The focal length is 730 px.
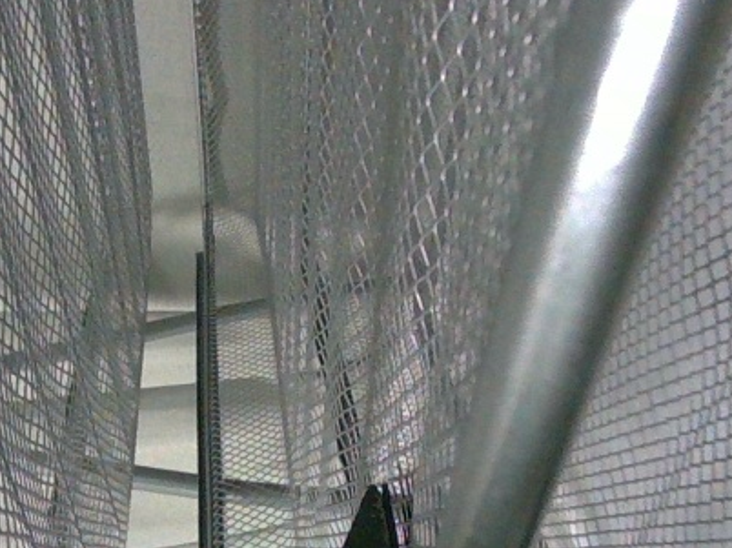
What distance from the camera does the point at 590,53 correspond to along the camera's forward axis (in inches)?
2.58

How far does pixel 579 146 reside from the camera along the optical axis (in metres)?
0.066

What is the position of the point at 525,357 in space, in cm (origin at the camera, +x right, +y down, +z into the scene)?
(1.5, 0.8, 7.0)

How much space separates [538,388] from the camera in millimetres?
70

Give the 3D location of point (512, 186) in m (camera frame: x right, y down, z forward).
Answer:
(0.015, -0.009, 0.077)

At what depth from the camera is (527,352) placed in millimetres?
70

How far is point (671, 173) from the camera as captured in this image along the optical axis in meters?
0.068

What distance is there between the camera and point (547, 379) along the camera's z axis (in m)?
0.070

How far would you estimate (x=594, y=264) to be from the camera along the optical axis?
0.068 meters

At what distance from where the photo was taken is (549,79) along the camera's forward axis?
0.071 metres

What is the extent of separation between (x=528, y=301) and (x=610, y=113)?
0.059 feet

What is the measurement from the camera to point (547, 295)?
0.069m

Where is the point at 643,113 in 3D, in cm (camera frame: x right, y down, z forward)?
(2.3, -1.3, 6.4)
